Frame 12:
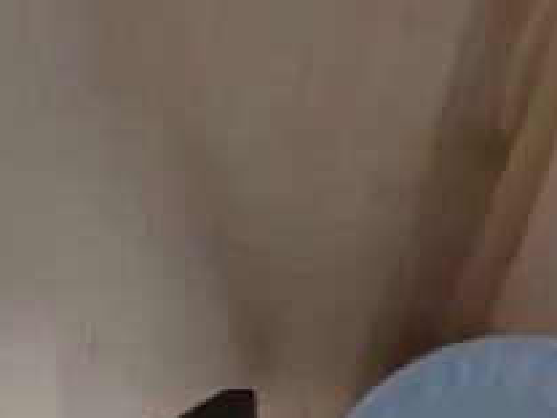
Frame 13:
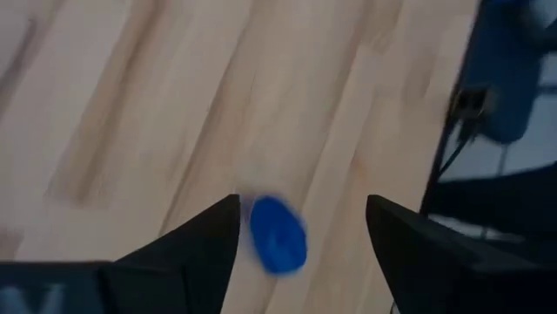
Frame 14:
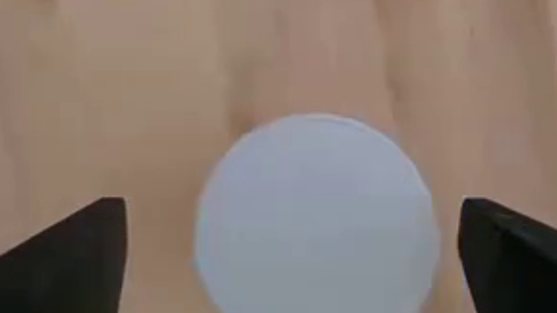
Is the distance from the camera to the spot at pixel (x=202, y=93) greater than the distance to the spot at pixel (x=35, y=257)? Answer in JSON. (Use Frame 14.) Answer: {"result": true}
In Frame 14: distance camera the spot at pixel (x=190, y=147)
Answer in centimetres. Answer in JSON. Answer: {"result_cm": 18.0}
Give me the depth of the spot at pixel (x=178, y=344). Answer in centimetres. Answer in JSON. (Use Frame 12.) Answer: {"result_cm": 10.8}
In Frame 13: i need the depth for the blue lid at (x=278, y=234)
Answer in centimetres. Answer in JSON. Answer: {"result_cm": 21.0}
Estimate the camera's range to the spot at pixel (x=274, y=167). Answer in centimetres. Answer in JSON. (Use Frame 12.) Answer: {"result_cm": 9.2}
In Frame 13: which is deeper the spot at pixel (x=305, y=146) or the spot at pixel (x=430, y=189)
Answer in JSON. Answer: {"result": "spot at pixel (x=430, y=189)"}
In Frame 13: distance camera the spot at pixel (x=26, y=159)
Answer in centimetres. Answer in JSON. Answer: {"result_cm": 21.4}
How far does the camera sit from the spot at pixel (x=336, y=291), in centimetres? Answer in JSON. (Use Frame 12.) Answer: {"result_cm": 10.3}
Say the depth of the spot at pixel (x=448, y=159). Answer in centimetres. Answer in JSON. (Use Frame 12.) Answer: {"result_cm": 9.1}
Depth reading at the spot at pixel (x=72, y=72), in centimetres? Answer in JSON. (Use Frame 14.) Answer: {"result_cm": 17.8}
